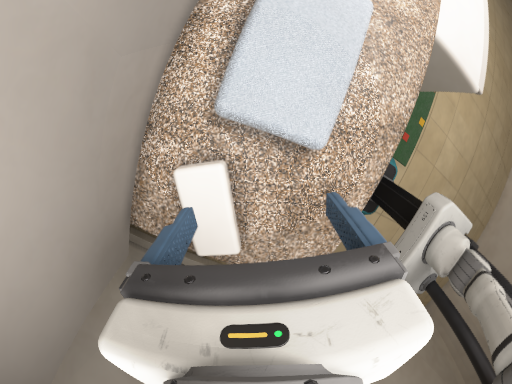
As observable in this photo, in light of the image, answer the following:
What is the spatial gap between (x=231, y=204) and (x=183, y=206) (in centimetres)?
8.3

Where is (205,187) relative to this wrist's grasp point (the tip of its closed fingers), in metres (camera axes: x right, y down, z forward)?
(-0.084, -0.023, 0.149)

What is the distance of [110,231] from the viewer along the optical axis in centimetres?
29.6

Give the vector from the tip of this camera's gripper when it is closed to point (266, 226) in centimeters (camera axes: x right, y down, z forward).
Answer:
(1.7, 5.1, 21.7)

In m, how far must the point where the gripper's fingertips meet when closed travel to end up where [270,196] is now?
0.194

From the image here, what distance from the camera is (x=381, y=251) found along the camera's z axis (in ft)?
0.222

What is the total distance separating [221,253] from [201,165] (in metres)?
0.170

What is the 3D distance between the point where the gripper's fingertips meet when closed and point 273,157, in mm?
183

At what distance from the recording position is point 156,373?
0.035 m

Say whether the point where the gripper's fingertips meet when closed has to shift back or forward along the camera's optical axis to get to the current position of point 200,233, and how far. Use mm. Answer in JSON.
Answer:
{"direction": "forward", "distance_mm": 183}

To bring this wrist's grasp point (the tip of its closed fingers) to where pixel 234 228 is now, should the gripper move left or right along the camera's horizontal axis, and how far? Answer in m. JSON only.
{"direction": "left", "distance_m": 0.041}

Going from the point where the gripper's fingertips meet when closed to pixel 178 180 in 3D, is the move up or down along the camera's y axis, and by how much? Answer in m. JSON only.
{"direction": "up", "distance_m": 0.034}

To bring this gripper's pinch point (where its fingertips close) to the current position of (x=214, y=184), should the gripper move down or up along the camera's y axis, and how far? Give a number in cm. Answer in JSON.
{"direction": "up", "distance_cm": 2.7}

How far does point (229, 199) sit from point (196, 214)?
0.064 meters

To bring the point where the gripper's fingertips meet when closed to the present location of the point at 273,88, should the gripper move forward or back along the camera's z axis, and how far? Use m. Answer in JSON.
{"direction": "forward", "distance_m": 0.083}

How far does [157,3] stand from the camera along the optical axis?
146 mm

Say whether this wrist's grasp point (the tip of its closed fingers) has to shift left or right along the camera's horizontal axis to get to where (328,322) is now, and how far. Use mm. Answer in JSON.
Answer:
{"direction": "right", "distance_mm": 17}

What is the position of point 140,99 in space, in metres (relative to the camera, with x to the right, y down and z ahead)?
(-0.175, -0.140, 0.246)

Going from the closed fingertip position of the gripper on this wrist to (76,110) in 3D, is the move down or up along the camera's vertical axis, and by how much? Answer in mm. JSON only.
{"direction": "up", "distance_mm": 97}

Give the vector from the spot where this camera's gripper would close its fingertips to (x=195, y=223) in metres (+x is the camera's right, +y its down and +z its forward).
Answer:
(-0.055, 0.011, 0.000)
